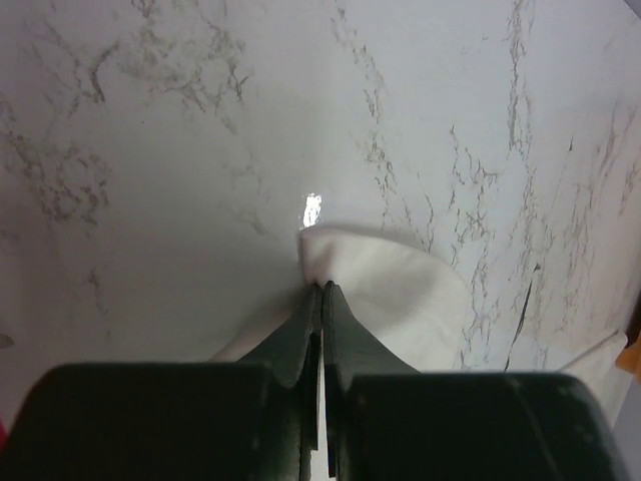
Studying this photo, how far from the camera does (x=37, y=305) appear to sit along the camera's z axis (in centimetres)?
9.7

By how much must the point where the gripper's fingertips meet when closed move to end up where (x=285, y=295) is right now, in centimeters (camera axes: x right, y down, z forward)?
(-1.3, 0.1, -0.5)

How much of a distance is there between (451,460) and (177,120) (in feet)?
0.336

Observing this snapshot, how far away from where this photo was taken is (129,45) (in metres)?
0.093

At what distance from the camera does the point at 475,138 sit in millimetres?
188

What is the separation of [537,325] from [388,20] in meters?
0.268

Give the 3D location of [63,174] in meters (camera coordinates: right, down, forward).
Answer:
(-0.063, -0.016, 0.093)

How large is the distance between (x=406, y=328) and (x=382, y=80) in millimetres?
112

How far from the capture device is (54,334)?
0.331 ft

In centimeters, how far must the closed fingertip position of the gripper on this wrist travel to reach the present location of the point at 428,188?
7.0

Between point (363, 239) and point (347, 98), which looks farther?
point (363, 239)

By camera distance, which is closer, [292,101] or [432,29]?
[292,101]

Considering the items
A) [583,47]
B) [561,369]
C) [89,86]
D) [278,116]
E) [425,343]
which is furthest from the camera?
[561,369]

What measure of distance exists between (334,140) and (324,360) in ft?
0.276

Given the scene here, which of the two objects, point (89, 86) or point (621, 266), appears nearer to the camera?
point (89, 86)

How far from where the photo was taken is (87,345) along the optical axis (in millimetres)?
107

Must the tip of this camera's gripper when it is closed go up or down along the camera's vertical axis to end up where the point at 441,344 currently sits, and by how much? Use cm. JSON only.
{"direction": "down", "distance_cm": 3.7}

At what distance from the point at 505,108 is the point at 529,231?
93 millimetres

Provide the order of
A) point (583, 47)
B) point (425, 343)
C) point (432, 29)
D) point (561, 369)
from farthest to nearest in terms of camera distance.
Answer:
point (561, 369), point (583, 47), point (425, 343), point (432, 29)

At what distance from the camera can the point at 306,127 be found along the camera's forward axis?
13.0 cm

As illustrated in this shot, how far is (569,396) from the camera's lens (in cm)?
3.2

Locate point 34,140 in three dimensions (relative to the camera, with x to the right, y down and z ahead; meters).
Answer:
(-0.066, -0.023, 0.087)

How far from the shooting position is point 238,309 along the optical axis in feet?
0.439

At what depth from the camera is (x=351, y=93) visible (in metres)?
0.137

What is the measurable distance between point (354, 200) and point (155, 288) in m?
0.077

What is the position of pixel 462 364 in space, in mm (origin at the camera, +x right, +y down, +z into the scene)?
(87, 78, 250)

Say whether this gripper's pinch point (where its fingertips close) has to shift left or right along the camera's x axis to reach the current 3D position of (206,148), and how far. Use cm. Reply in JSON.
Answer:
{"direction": "left", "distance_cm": 3.2}
